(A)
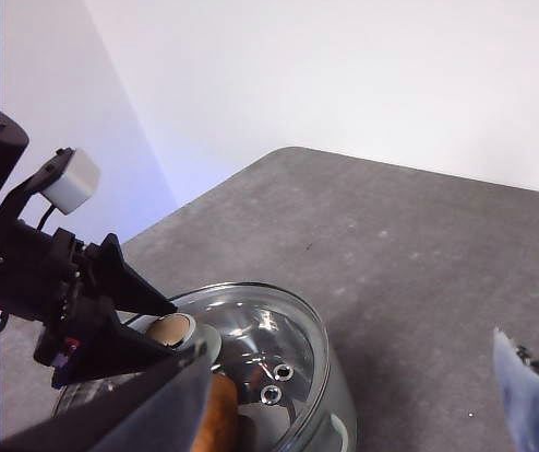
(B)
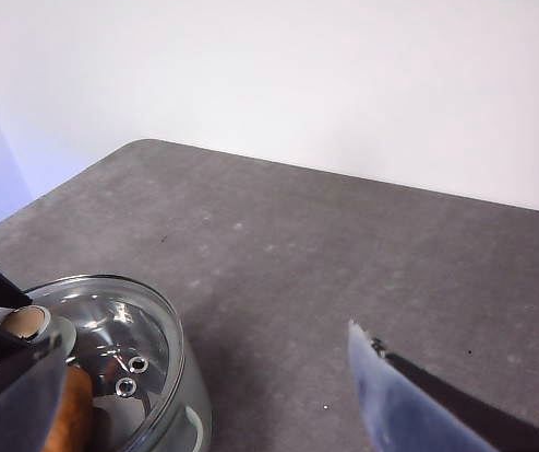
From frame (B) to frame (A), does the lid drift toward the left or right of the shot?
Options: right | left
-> right
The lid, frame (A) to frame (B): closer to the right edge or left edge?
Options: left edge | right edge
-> left edge
